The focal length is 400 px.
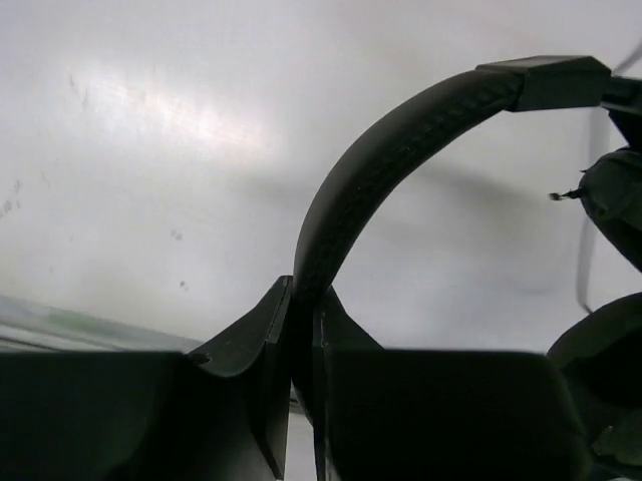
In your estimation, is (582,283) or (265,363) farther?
(582,283)

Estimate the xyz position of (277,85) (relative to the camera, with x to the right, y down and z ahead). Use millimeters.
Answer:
(-35, -127, 315)

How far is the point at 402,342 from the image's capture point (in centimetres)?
36.9

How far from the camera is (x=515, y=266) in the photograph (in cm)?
37.5

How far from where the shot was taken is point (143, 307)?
0.326 meters

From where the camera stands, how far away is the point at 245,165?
32.1cm

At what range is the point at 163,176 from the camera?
1.024 ft

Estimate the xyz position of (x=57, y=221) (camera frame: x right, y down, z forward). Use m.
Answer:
(-0.206, -0.017, 0.305)

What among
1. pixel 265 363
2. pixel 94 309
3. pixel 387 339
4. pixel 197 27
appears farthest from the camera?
pixel 387 339

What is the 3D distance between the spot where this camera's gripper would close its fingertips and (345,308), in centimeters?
21.1

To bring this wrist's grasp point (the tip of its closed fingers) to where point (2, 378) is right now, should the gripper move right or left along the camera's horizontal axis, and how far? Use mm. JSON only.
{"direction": "left", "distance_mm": 21}

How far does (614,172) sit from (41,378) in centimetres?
16.3

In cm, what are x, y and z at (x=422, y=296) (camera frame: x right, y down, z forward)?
(9.4, 4.8, 36.4)

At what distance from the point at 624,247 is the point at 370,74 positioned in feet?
0.801

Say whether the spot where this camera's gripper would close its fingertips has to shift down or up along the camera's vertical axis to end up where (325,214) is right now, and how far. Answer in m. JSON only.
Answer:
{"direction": "up", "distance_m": 0.025}

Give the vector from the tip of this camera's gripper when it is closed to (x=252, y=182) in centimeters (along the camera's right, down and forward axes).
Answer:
(-5.0, -6.7, 17.4)

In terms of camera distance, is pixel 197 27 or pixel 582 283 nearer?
pixel 197 27

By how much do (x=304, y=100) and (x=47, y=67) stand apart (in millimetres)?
191

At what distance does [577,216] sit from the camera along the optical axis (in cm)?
37.7

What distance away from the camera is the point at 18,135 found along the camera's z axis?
0.291m

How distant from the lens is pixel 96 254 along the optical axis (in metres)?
0.314

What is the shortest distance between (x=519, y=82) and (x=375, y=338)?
0.292 m

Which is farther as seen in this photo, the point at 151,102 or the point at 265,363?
the point at 151,102

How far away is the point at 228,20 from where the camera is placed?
301 mm

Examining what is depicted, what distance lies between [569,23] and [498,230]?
19.2cm

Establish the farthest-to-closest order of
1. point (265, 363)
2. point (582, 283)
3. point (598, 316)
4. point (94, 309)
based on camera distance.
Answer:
point (582, 283) > point (94, 309) > point (598, 316) > point (265, 363)

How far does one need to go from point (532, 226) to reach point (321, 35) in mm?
257
